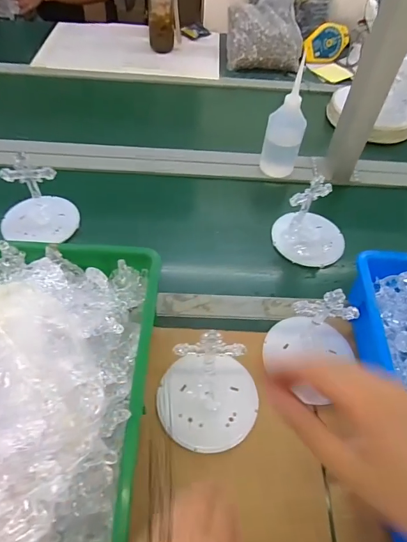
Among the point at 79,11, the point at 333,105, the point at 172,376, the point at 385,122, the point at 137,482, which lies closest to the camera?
the point at 137,482

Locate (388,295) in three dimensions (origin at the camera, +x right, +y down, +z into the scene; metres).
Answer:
(0.257, 0.034, 0.517)

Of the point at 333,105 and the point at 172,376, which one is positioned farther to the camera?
the point at 333,105

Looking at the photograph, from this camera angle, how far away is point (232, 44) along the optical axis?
1.091 meters

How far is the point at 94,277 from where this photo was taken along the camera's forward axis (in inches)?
19.02

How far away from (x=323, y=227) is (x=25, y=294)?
53.1 centimetres

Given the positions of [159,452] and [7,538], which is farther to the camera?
[159,452]

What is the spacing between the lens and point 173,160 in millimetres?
933

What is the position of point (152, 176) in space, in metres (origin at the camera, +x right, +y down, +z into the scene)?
(-0.134, -0.247, 0.989)

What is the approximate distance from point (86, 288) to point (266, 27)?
0.965 metres

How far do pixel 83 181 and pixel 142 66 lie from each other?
414 mm

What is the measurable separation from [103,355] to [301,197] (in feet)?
1.354

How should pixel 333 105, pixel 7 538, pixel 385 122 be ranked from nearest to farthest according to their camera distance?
1. pixel 7 538
2. pixel 385 122
3. pixel 333 105

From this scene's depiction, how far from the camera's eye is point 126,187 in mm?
999

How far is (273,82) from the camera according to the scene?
111.3 cm

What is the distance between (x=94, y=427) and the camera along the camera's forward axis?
35.2 cm

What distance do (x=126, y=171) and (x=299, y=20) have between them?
688 millimetres

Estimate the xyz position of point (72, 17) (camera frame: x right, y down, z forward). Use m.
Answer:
(-0.491, -0.948, 1.428)

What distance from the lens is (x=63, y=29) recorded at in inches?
46.52

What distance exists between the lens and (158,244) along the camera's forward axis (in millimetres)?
1050

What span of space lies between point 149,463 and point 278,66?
1.094 metres

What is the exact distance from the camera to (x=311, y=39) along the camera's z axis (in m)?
1.129
